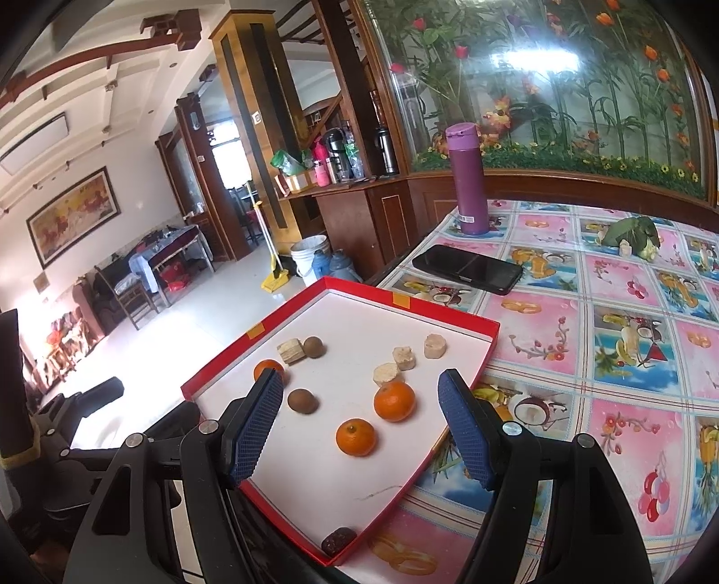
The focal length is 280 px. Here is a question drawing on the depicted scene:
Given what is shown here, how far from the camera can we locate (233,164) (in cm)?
351.9

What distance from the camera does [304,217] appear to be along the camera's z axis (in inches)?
84.72

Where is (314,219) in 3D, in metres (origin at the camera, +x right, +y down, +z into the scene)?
(-0.356, -0.669, 2.207)

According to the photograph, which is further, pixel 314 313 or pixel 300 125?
pixel 300 125

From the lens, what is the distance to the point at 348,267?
5.669 feet

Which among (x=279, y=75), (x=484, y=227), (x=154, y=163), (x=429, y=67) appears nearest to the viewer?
(x=484, y=227)

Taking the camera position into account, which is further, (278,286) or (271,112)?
(278,286)

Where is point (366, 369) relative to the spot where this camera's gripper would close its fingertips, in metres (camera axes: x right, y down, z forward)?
(0.008, 0.035, 0.153)

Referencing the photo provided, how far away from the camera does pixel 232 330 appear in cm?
200.7

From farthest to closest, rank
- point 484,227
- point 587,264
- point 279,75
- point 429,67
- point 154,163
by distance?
point 154,163 → point 279,75 → point 429,67 → point 484,227 → point 587,264

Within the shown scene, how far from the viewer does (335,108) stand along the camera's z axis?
1.680 m

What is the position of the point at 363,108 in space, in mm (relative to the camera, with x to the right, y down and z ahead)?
(39, -1163, 1381)

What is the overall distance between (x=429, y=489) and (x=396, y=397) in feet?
0.266

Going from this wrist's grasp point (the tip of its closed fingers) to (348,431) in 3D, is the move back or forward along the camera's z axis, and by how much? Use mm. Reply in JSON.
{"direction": "forward", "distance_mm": 67}

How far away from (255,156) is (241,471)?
93.56 inches

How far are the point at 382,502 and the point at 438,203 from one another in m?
1.481

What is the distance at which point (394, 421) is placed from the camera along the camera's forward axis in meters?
0.214

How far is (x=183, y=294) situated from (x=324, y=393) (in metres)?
3.582

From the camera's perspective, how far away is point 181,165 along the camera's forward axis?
11.792 ft

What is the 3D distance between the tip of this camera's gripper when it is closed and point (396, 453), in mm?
115

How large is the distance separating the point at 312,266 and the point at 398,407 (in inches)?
68.34

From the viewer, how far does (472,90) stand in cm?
98.4

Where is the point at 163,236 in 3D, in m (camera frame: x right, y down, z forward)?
(-2.711, -0.886, 3.112)

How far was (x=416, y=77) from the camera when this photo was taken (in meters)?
1.095

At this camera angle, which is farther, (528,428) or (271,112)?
(271,112)

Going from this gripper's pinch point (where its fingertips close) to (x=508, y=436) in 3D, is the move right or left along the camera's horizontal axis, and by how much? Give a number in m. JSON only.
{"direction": "right", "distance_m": 0.044}

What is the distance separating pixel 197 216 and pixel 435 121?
12.105ft
